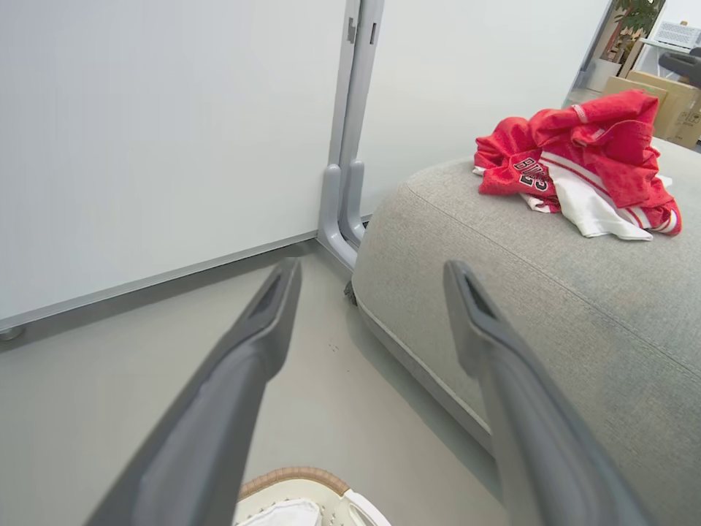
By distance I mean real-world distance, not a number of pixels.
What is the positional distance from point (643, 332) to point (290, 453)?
45.6 centimetres

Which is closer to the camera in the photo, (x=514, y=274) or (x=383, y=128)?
(x=514, y=274)

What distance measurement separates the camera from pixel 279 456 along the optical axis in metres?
0.51

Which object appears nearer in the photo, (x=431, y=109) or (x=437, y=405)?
(x=437, y=405)

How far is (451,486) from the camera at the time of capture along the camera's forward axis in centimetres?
50.7

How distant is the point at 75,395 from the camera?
1.714 ft

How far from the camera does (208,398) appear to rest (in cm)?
6.5

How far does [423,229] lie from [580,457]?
1.399 ft

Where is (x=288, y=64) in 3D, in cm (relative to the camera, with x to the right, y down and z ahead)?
(-9.8, -32.1, 56.3)

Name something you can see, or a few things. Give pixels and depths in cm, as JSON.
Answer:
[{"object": "clothing", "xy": [589, 147], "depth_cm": 39.8}]

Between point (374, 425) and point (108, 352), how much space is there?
0.44 m

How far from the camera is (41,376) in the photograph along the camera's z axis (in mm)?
534

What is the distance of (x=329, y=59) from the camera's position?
60.2cm

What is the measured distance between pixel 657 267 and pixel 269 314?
46.0 cm

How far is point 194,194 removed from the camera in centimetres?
59.1

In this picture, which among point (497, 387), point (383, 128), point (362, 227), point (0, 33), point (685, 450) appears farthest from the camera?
point (362, 227)

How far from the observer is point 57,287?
0.54 meters

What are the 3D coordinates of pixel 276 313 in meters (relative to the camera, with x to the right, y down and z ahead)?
(-0.017, 0.012, 0.083)
